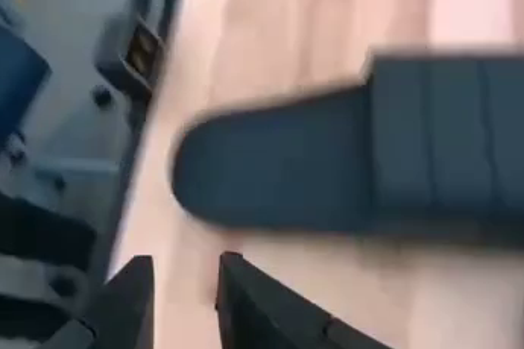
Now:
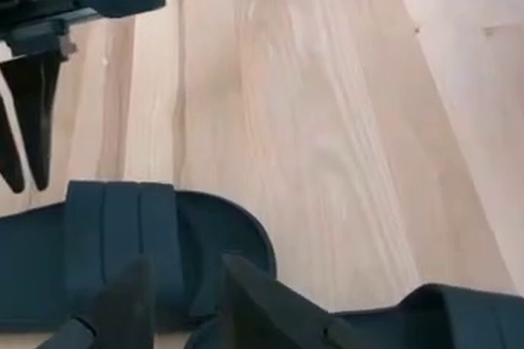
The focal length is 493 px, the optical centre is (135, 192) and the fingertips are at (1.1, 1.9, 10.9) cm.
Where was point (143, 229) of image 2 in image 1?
[492, 118]
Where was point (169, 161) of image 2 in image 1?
[506, 27]
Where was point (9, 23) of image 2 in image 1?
out of view
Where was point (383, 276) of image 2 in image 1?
out of view
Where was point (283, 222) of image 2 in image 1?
out of view
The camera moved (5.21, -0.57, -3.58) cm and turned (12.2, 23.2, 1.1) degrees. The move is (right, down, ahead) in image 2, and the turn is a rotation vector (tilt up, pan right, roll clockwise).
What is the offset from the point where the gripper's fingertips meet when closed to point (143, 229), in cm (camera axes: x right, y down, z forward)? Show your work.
Match in image 1: (492, 118)
Lens distortion: small
Without the rotation = (492, 118) rotated by (-12.2, -23.2, -1.1) degrees = (244, 225)
Disparity in x = 244 − 143 = 101 px
Pixels from centre = 244 − 135 = 109 px
Depth = (focal length × move right − pixels from centre × move ahead) ÷ disparity = (493 × 5.21 − 109 × (-3.58)) ÷ 101 = (2568.53 − (-390.22)) ÷ 101 = 2958.75 ÷ 101 = 29.3 cm
Right of the camera = (x − centre x) × depth ÷ focal length = (143 − 135) × 29.3 ÷ 493 = 0.5 cm
Down from the camera = (y − centre y) × depth ÷ focal length = (229 − 192) × 29.3 ÷ 493 = 2.2 cm
From the fingertips = (right, down, depth) − fingertips = (0.5, 2.2, 29.3) − (1.1, 1.9, 10.9) = (-0.6, 0.3, 18.4) cm
If I closed now, would that point be between the fingertips? no
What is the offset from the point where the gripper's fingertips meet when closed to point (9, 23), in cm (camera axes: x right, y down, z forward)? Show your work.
Match in image 1: out of view, so can't triangulate
Depth ≈ 22.9 cm
Right of the camera = (x − centre x) × depth ÷ focal length = (9 − 135) × 22.9 ÷ 493 = -5.9 cm
Down from the camera = (y − centre y) × depth ÷ focal length = (23 − 192) × 22.9 ÷ 493 = -7.9 cm
From the fingertips = (right, down, depth) − fingertips = (-5.9, -7.9, 22.9) − (1.1, 1.9, 10.9) = (-7.0, -9.8, 12.0) cm
If I closed now, would that point be between the fingertips? no
